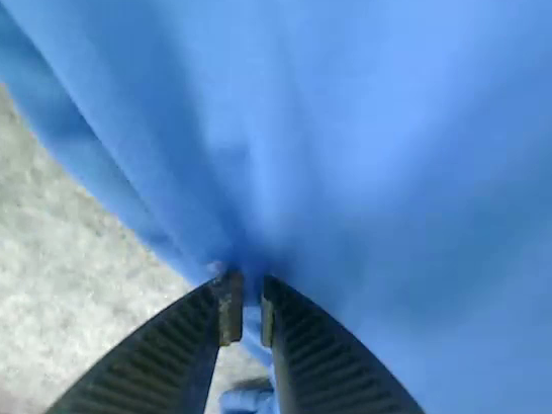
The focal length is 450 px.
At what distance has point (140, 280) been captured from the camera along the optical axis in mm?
147

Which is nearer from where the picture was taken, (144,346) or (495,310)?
(144,346)

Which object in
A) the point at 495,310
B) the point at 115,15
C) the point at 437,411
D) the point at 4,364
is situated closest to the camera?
the point at 115,15

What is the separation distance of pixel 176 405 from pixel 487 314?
0.094 meters

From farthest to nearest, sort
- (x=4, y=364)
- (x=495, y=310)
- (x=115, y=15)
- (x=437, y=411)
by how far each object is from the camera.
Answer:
(x=4, y=364)
(x=437, y=411)
(x=495, y=310)
(x=115, y=15)

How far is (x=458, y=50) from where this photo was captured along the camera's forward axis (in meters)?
0.092

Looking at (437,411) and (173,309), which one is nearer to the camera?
(173,309)

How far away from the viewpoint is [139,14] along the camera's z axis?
3.68 inches

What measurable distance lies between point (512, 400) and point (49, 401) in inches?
7.69

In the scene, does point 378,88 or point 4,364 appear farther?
point 4,364

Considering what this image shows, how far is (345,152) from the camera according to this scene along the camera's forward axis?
0.357 feet

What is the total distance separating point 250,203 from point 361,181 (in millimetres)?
29

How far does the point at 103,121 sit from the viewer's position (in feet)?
0.349

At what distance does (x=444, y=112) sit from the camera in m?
0.101

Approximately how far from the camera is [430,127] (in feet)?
0.339

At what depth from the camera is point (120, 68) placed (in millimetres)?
100

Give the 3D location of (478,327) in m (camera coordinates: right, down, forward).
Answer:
(0.061, 0.036, 0.137)

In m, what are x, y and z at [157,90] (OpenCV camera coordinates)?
(-0.027, -0.026, 0.103)

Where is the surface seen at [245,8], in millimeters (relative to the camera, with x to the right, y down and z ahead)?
(-6, -39, 91)

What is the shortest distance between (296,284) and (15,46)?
9.2cm

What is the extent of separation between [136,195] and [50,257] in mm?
47

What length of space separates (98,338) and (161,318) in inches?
3.06

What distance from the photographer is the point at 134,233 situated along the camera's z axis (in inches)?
5.09
